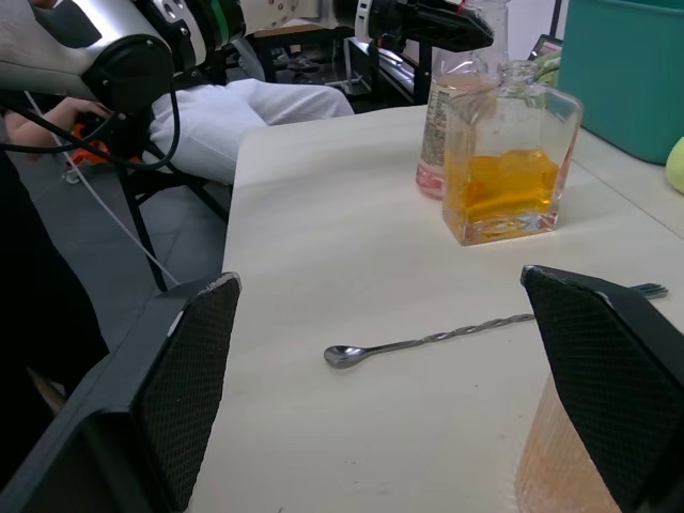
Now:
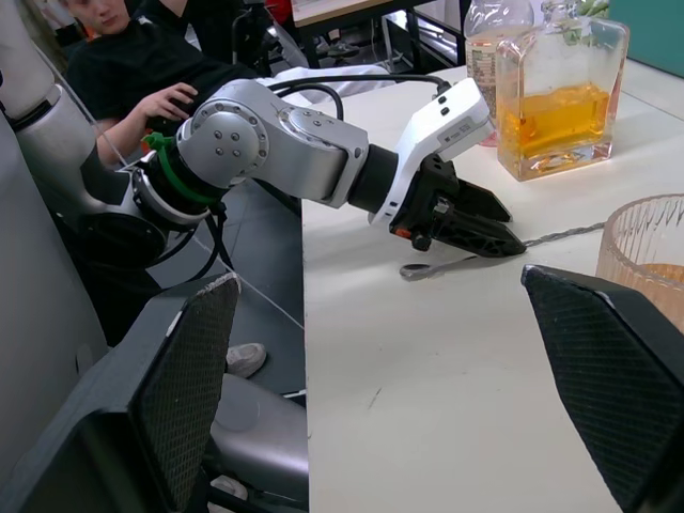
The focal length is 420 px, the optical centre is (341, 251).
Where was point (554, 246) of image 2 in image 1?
[495, 333]
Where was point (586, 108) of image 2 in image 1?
[535, 176]
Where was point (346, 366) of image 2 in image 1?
[243, 470]
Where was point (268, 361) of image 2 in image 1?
hidden
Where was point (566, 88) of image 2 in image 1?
[518, 154]
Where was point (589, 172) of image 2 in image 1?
[533, 243]
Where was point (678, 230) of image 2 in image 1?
hidden
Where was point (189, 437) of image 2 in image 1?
on the gripper
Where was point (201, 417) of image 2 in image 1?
on the gripper
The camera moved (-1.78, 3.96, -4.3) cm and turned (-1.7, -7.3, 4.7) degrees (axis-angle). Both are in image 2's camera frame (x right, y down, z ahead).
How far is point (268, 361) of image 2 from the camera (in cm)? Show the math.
In image 1: hidden, so can't triangulate
Depth ≈ 118.3 cm
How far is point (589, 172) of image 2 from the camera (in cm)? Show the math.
In image 1: (533, 243)
Lens distortion: small
Corrected for the turn = (533, 243) rotated by (1.7, 7.3, -4.7) degrees = (600, 210)
Shift in y = 210 - 172 = 38 px
Pixels from centre = 210 - 251 = -41 px
Depth = (focal length · move down - pixels from centre · move ahead) / shift = (420 · 3.96 - (-41) · (-4.3)) / 38 = (1663.2 - 176.3) / 38 = 1486.9 / 38 = 39.1 cm
